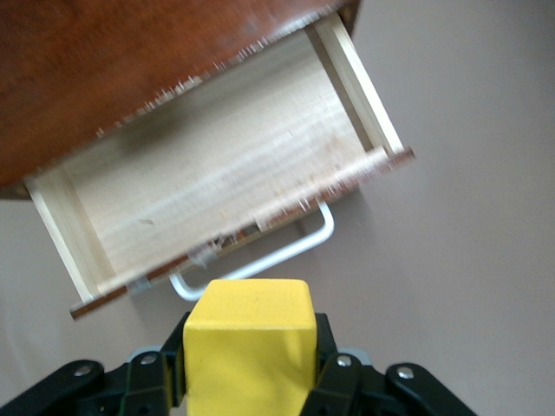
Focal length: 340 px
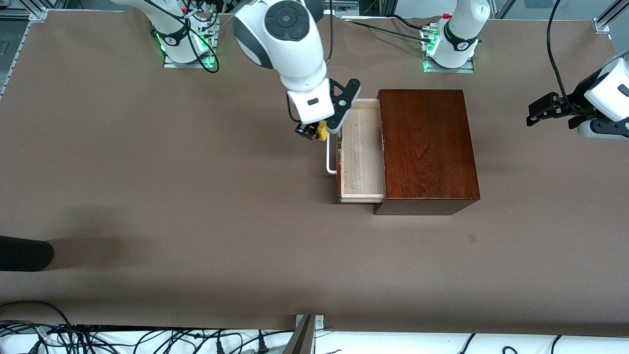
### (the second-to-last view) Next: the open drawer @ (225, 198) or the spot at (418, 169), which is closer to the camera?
open drawer @ (225, 198)

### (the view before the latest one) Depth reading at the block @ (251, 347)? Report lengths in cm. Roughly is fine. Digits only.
12

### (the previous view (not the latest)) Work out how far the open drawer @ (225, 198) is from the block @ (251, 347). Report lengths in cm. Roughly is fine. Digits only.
24

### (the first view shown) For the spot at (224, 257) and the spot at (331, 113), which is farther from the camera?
spot at (224, 257)

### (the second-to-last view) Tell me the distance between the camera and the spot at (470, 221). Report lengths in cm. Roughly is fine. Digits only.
45

